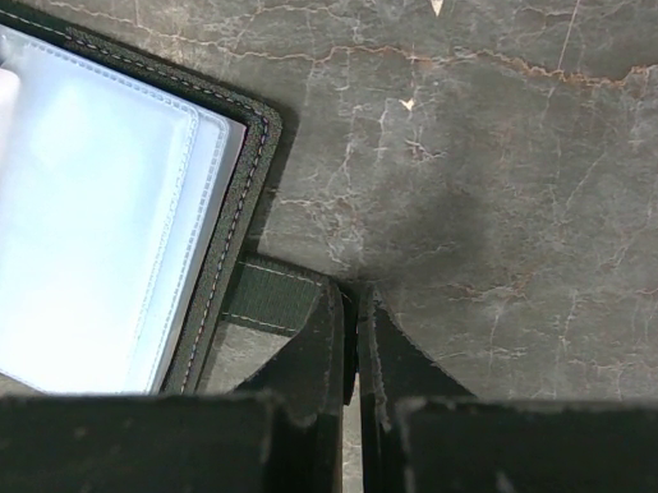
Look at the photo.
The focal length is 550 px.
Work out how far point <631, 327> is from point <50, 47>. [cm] 16.9
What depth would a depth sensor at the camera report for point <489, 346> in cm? 15.6
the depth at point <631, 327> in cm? 15.0
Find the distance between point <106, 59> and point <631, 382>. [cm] 16.8
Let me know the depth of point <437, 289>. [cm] 15.2
